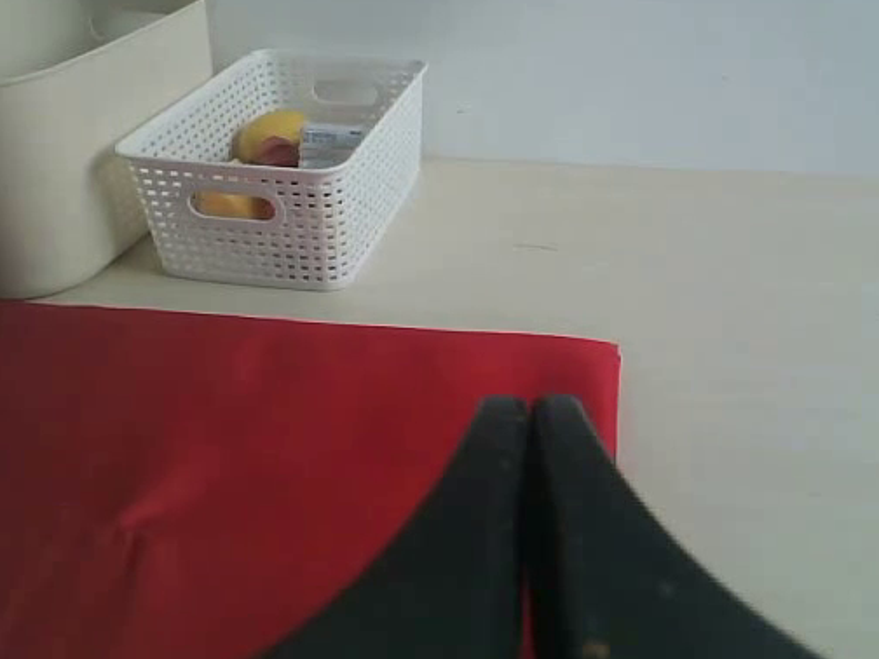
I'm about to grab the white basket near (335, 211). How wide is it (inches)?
My estimate is 8.2 inches.
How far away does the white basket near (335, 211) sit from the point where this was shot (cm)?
Its depth is about 51.8 centimetres.
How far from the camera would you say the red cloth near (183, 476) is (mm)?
Around 398 millimetres.
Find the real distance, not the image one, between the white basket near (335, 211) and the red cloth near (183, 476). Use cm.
I'd say 17.7 centimetres.
